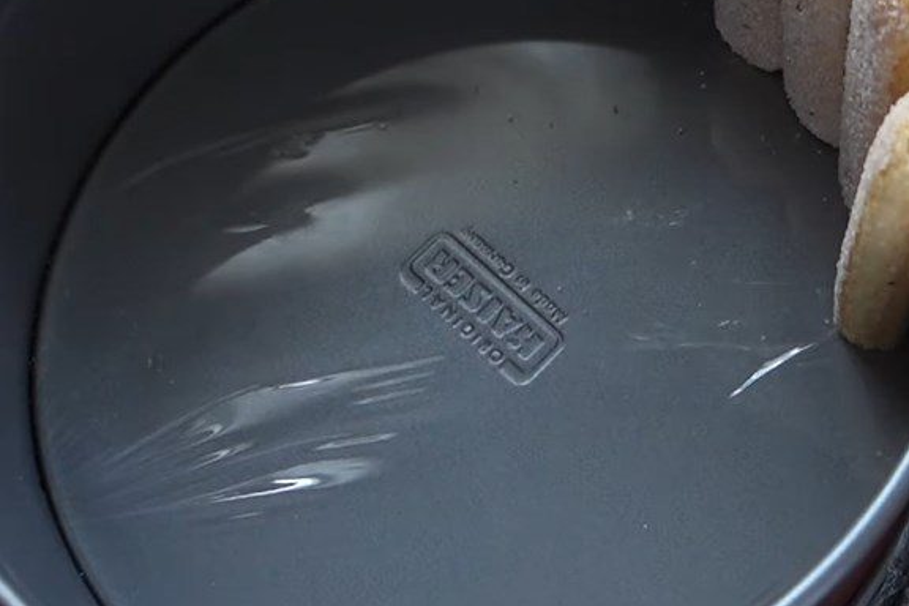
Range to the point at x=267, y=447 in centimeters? Maybe 61.3 centimetres.
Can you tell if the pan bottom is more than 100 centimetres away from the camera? no
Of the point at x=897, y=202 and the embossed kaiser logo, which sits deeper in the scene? It would be the embossed kaiser logo.
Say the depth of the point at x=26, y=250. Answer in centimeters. 63.4 centimetres.
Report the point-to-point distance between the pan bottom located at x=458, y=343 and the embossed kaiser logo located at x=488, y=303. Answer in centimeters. Roughly 1.4 centimetres in a straight line.
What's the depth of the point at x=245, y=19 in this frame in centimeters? Approximately 68.1 centimetres.
